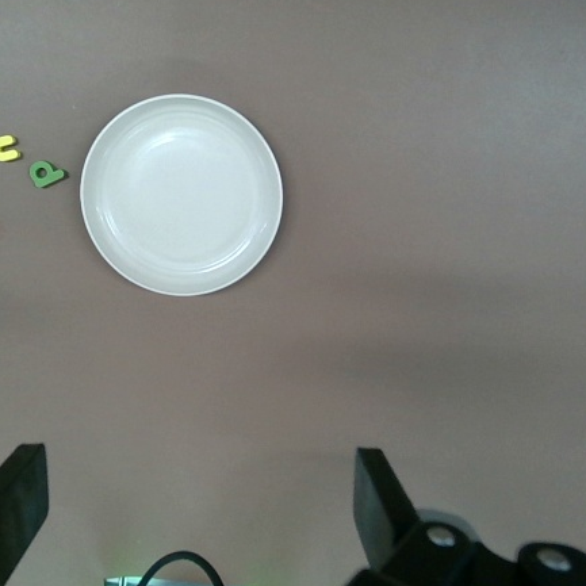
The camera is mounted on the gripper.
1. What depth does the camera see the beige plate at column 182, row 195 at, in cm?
53.4 centimeters, roughly.
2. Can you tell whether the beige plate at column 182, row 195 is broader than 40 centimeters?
No
